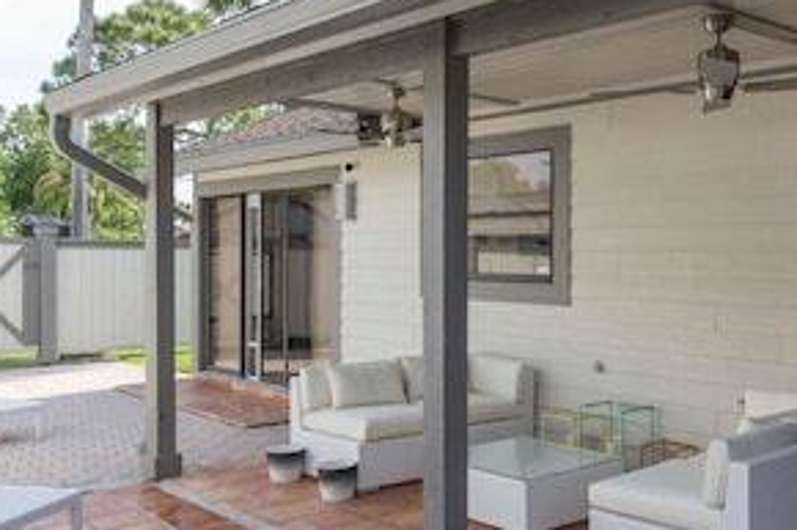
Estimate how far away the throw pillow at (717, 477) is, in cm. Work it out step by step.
Endpoints: (717, 438), (715, 508)
Real size ≈ 30.8 cm
Apparent size = √((717 − 715)² + (508 − 438)²) = 70 px
Focal length ≈ 900 px
Distance = focal length × real size / apparent size = 900 × 30.8 / 70 = 396.0 cm
